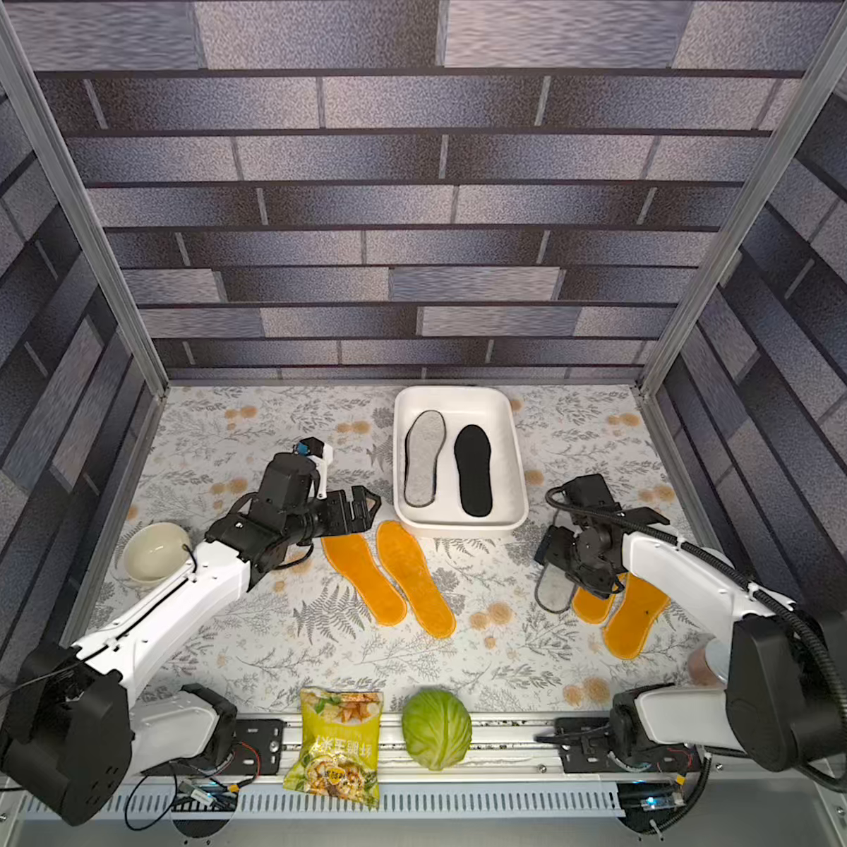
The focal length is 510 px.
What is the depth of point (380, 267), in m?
1.048
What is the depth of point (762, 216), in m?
0.911
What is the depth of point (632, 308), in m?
1.128
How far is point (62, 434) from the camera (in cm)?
90.1
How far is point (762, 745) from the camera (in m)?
0.438
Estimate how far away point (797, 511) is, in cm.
82.7
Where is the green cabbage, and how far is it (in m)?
(435, 728), 0.704 m
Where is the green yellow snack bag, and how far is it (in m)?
(340, 728), 0.731 m
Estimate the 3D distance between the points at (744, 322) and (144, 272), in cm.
117.0
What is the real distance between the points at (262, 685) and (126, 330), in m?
0.779
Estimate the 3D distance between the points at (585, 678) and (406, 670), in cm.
28.7
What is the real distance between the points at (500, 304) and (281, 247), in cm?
47.4
